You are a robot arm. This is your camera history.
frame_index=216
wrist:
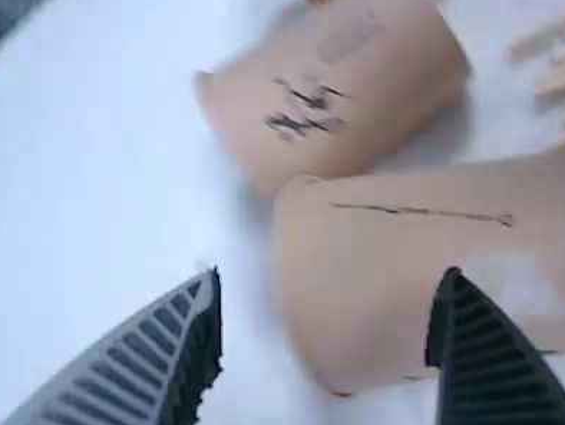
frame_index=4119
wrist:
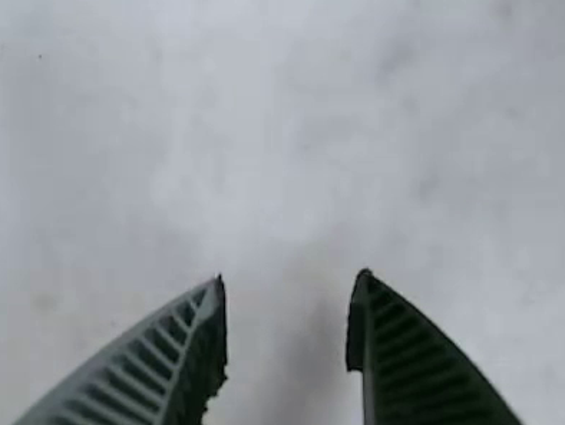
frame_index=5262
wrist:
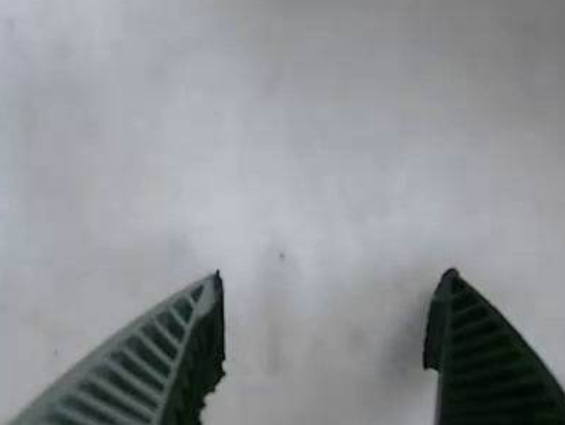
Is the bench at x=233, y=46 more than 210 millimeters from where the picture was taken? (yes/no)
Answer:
no
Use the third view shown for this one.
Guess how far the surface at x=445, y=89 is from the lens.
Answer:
148 millimeters
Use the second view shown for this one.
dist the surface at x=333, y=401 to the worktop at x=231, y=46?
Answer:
84 millimeters
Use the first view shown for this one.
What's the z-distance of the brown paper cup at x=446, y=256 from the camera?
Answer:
172 millimeters
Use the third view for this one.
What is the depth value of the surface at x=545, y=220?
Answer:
141 millimeters
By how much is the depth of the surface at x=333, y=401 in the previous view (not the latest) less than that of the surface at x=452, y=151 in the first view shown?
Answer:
110 millimeters
